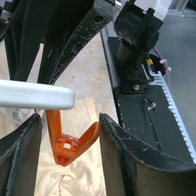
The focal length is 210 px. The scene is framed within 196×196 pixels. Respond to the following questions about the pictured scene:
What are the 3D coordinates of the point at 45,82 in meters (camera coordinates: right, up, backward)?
(-0.050, 0.015, -0.199)

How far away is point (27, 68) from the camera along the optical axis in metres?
0.182

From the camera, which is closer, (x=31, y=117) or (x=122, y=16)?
(x=31, y=117)

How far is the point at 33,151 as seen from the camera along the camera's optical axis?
0.365 feet

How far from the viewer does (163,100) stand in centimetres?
49.0

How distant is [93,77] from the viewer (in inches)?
19.67

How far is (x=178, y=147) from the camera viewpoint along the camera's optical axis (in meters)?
0.420

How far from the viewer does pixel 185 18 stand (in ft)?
2.458

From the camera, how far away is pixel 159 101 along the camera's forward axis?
484 mm

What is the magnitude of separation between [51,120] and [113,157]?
5.4 centimetres

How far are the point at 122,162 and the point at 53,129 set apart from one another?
0.070 metres

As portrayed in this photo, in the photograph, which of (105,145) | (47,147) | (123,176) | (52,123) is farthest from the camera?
(47,147)

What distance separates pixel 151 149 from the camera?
91 millimetres

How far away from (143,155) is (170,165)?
0.013 metres

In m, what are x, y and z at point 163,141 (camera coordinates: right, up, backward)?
(0.120, -0.081, -0.422)

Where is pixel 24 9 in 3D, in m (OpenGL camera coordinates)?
(-0.063, 0.075, -0.172)

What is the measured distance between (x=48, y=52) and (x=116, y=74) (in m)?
0.307

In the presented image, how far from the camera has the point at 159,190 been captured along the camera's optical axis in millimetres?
54

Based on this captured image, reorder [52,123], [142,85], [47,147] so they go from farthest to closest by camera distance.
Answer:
[142,85] → [47,147] → [52,123]

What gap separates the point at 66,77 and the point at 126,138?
394 mm

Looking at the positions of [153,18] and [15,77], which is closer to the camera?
[15,77]

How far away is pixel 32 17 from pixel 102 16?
55mm

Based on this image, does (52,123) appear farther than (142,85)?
No
